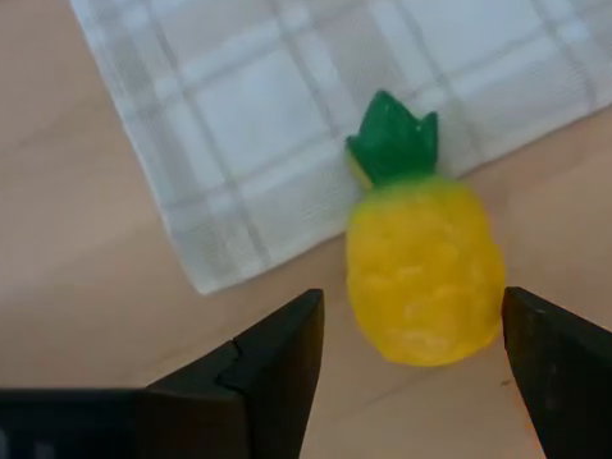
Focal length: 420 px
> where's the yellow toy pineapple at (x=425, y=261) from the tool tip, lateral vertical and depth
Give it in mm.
6 to the right; 12 up; 3 forward
